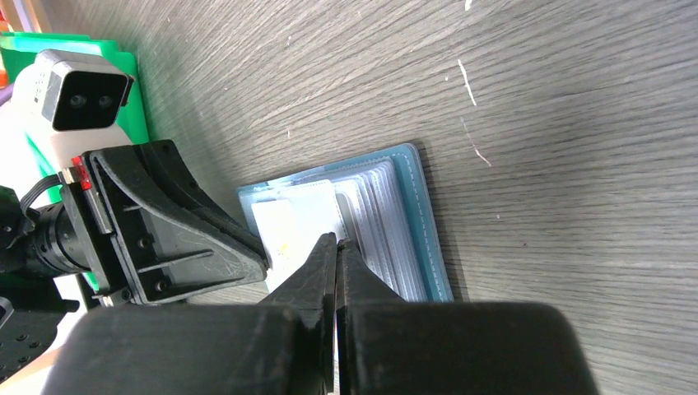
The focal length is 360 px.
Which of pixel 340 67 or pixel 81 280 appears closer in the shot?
pixel 340 67

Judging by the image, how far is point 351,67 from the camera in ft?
0.511

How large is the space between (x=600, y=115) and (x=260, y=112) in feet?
0.553

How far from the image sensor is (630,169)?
9.8cm

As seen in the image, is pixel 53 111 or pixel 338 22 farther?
pixel 53 111

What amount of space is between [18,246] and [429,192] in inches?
11.05

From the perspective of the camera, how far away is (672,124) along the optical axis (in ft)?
0.295

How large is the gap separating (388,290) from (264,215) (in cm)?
12.3

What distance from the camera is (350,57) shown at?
15.4 cm

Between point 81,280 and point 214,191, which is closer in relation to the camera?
point 214,191

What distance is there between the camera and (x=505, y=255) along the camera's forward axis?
13.1 centimetres

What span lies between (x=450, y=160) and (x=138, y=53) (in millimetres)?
309

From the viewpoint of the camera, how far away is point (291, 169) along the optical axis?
206mm

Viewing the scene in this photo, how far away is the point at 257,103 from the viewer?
0.211m

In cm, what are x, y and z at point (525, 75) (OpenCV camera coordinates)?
(5.6, -3.9, 11.0)

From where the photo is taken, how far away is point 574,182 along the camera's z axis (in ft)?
0.358

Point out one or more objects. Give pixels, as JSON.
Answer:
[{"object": "clear sleeves", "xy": [374, 223]}]

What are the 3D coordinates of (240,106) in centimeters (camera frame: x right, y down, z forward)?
(-6.6, -6.0, 22.4)
